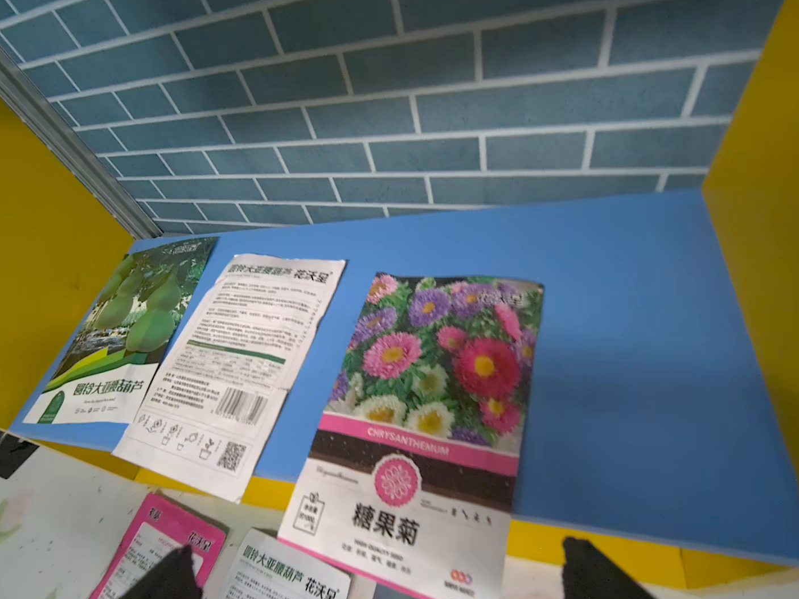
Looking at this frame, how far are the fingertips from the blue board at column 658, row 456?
Approximately 15.4 centimeters.
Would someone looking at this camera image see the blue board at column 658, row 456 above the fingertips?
Yes.
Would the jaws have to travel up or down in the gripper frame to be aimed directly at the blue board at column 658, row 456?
Down.
